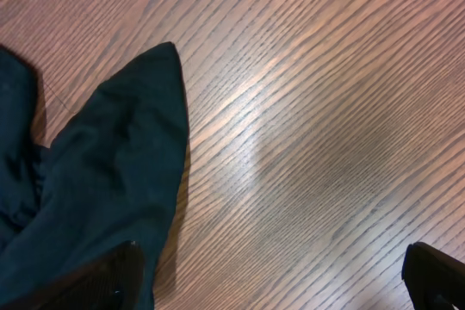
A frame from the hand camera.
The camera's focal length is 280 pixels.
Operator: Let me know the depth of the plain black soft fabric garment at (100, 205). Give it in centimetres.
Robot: The distance between the lens and the plain black soft fabric garment is 27.1 cm.
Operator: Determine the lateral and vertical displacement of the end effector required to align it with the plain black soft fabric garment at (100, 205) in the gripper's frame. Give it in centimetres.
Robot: To line the gripper up with the plain black soft fabric garment at (100, 205) in its own frame, it should move 17.0 cm left and 8.7 cm down.
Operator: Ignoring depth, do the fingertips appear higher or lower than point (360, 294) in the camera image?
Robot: In the camera image, the fingertips appear higher than point (360, 294).
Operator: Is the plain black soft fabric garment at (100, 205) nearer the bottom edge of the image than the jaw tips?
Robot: No.
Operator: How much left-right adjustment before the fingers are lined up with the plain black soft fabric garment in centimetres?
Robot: The left/right displacement of the plain black soft fabric garment relative to the tool tip is 17.0 cm left.
